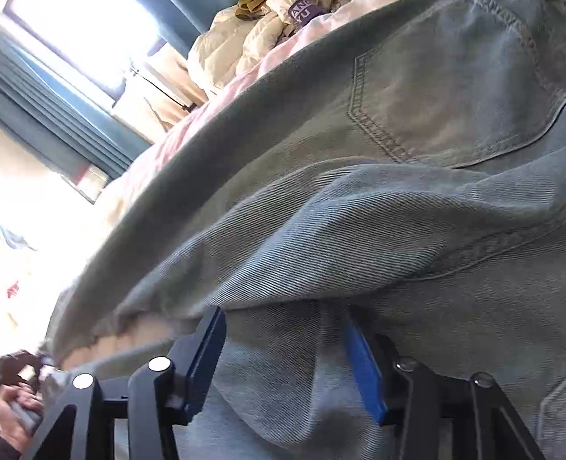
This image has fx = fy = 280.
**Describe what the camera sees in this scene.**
Grey denim clothing with stitched seams and pockets fills most of the view, with black gripper fingers reaching in at the bottom. Behind it are a pink edge of fabric, some pale bundled items, and blue curtains beside a bright window. Part of a hand is visible at the lower left.

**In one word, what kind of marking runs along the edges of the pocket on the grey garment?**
Stitching

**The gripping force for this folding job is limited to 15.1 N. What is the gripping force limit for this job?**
The gripping force limit is 15.1 N.

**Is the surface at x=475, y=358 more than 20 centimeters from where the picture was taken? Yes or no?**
no

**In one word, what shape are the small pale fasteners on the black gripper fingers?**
Round

